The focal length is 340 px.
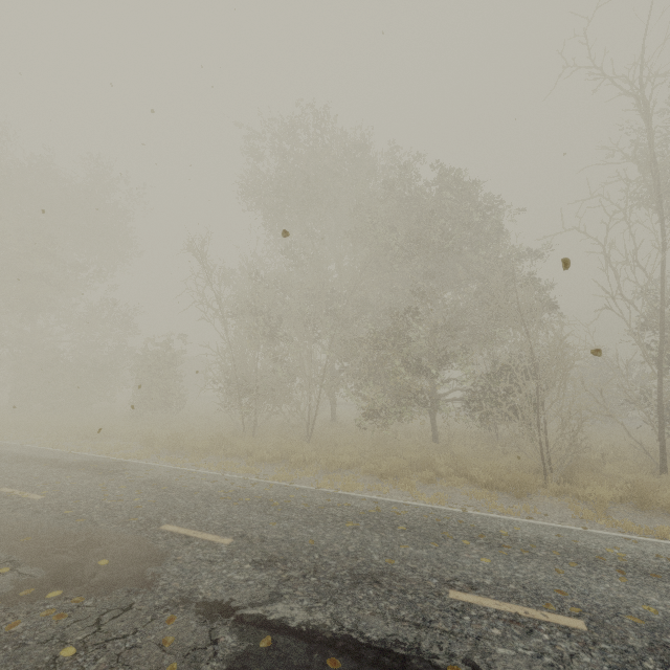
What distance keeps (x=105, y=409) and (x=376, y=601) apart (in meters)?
28.1

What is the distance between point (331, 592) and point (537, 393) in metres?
10.3

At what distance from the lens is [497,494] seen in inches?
371

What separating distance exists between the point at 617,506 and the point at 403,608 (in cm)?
812

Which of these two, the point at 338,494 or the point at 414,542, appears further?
the point at 338,494

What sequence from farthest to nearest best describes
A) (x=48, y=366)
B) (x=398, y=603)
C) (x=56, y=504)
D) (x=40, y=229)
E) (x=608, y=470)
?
(x=48, y=366)
(x=40, y=229)
(x=608, y=470)
(x=56, y=504)
(x=398, y=603)

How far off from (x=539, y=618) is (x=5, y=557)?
7.46m

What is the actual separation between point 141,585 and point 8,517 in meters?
4.10

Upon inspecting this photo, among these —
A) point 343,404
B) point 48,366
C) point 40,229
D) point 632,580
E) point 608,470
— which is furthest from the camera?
point 343,404

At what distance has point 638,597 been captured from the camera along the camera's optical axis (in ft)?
14.7

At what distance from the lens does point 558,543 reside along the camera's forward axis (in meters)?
6.06

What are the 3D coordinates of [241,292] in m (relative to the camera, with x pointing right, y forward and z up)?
(-4.98, 17.81, 2.25)

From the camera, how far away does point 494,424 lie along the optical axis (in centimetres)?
1619

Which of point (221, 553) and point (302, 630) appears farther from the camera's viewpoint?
point (221, 553)

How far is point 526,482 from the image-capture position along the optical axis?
9.18 meters

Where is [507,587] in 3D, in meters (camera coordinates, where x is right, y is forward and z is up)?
(2.36, 4.60, -3.47)

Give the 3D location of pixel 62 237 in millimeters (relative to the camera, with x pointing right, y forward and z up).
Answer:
(-19130, 23500, 6866)

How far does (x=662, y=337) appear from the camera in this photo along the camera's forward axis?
12008 millimetres

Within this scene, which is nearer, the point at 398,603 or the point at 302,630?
the point at 302,630

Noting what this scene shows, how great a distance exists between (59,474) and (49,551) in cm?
498

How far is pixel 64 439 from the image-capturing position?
14.8 m

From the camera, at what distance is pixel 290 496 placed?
26.3ft

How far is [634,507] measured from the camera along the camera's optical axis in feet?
28.7
